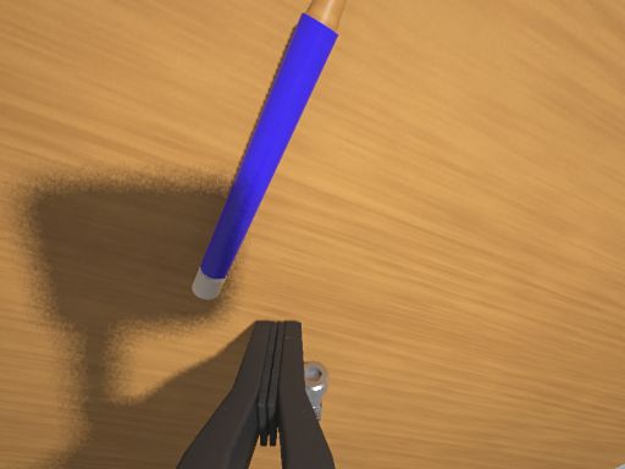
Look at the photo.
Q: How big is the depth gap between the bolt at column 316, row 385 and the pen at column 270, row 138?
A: About 4.8 cm
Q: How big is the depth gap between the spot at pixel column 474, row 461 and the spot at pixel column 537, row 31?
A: About 12.0 cm
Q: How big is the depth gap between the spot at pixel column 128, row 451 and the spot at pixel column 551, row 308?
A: About 3.7 cm
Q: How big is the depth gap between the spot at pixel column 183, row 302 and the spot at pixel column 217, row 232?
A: About 2.2 cm
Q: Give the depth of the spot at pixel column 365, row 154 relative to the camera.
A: About 8.2 cm
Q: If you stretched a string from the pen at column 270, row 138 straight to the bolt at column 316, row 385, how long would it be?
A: About 9.2 cm
